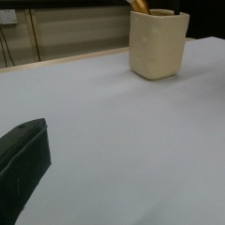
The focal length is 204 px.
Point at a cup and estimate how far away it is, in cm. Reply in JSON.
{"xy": [157, 42], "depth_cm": 32.8}
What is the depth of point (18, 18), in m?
1.242
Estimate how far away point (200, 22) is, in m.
1.248
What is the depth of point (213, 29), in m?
1.176
